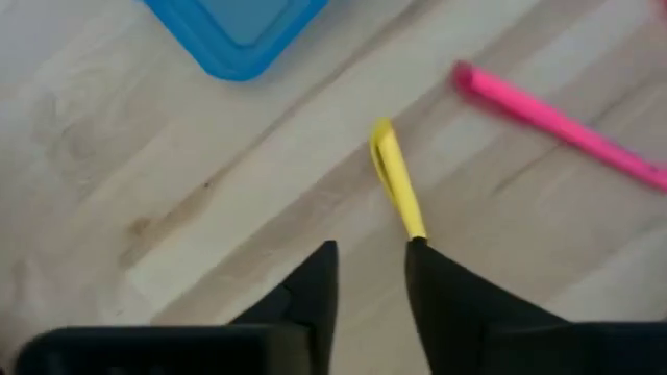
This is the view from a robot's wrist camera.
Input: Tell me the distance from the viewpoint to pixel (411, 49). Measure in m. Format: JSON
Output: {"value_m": 0.193}
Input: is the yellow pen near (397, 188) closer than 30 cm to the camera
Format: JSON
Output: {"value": true}
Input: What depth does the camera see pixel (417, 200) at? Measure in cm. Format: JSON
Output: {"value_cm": 19.6}
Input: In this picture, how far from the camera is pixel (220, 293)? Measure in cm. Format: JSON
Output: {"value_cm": 22.6}
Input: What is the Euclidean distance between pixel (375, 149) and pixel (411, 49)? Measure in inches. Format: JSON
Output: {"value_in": 2.4}
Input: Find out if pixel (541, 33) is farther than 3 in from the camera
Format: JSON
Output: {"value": true}
